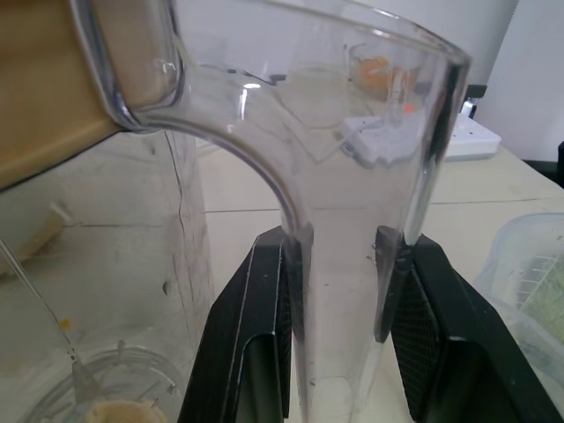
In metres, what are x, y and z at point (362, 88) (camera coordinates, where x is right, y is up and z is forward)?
(0.028, 0.039, 0.112)

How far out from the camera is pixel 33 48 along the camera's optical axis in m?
0.07

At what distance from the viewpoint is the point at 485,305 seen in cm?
6.3

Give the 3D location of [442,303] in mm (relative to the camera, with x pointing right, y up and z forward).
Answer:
(30, -17, 62)

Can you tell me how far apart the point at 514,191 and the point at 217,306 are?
395 mm

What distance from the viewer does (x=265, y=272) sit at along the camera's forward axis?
6.9cm

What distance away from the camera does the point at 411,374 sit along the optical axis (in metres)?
0.07

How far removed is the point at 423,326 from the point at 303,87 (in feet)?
0.23

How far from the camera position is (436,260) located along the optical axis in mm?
71

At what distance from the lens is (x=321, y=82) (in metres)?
0.10

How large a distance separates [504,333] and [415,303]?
15 millimetres

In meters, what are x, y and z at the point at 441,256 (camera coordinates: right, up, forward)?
(0.034, -0.010, 0.072)

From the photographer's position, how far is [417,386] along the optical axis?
6.6 cm

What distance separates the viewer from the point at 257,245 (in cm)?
7.7

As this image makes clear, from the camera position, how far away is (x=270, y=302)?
64 mm
